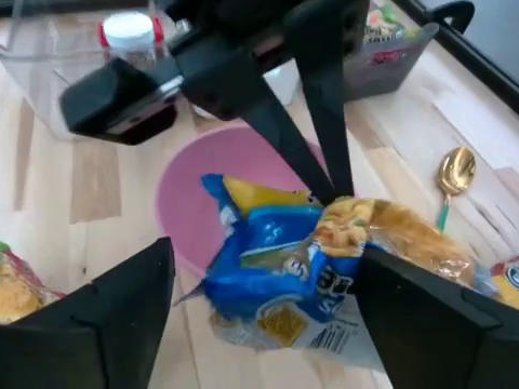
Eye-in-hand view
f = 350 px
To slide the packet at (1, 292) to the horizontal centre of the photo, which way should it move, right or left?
Right
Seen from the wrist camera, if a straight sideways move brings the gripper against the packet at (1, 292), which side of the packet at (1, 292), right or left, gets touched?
Right
